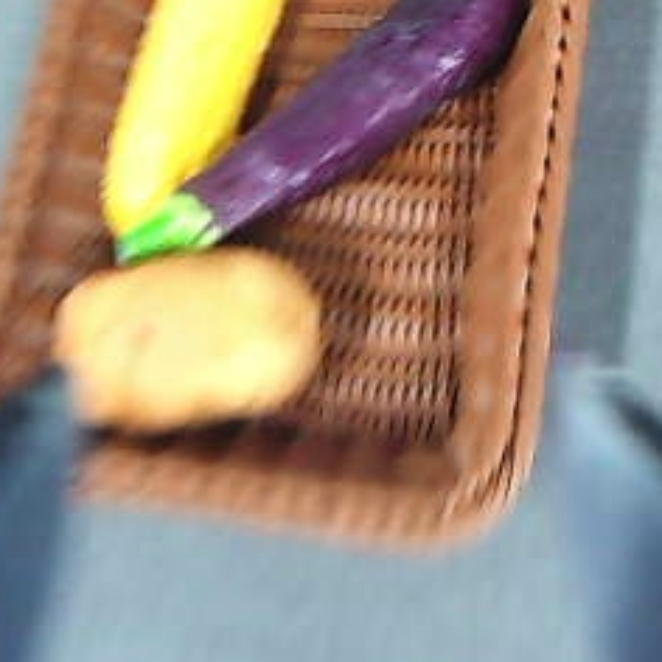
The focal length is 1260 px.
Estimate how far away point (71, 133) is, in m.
0.455
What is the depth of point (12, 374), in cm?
43.4
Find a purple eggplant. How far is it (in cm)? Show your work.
Location: (447, 29)
Edge pixels: (297, 92), (364, 168)
Apparent span = sqrt((364 - 297)**2 + (168 - 92)**2) = 101 px
True span ~ 3.6 cm
Depth = focal length * true span / apparent span = 1260 * 3.6 / 101 = 44.9 cm
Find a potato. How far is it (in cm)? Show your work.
Location: (186, 338)
Edge pixels: (61, 362), (317, 316)
Apparent span = sqrt((317 - 61)**2 + (362 - 316)**2) = 260 px
True span ~ 8.6 cm
Depth = focal length * true span / apparent span = 1260 * 8.6 / 260 = 41.7 cm
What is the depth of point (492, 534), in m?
0.093
